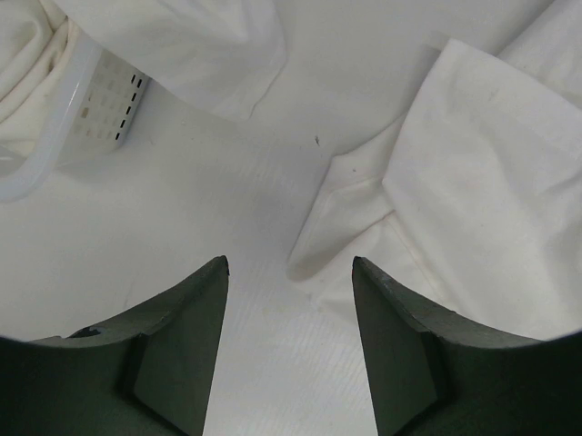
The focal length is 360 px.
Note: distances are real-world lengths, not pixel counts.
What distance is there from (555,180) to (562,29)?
96mm

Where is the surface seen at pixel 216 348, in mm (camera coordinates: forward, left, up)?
(128, 27, -45)

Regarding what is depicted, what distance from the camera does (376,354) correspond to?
0.11 m

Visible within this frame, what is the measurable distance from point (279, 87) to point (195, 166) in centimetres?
8.7

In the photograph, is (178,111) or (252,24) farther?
(178,111)

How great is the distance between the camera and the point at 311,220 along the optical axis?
0.864 feet

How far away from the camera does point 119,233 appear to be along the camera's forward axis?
0.948 ft

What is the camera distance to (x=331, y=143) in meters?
0.26

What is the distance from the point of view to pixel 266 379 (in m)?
0.28

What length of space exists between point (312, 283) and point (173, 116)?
167mm

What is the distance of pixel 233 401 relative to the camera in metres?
0.28

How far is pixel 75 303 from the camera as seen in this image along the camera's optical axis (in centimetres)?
29.9

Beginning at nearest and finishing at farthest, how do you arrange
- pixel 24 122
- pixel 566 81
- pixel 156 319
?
pixel 156 319 → pixel 24 122 → pixel 566 81

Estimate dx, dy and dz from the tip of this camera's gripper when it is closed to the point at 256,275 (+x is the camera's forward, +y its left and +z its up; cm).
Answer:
(12.3, 2.6, -2.3)

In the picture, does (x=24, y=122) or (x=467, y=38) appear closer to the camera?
(x=24, y=122)

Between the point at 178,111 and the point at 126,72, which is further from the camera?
the point at 178,111

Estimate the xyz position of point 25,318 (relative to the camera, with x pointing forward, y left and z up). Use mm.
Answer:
(309, 235, -83)

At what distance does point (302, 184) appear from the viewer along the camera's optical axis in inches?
10.38

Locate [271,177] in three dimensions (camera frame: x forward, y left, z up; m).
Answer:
(0.267, 0.016, 0.034)

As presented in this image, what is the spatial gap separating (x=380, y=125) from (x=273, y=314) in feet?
0.52

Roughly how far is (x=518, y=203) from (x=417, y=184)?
0.07 meters

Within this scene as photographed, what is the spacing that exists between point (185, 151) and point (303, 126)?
0.09 meters

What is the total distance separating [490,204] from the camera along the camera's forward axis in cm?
23.6

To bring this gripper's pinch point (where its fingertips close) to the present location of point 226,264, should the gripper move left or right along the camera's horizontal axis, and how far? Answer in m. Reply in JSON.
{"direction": "left", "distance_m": 0.026}

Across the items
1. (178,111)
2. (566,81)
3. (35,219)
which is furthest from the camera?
(35,219)

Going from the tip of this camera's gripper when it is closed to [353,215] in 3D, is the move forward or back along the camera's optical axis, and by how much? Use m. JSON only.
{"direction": "forward", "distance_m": 0.107}

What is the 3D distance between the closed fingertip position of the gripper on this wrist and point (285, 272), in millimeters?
121
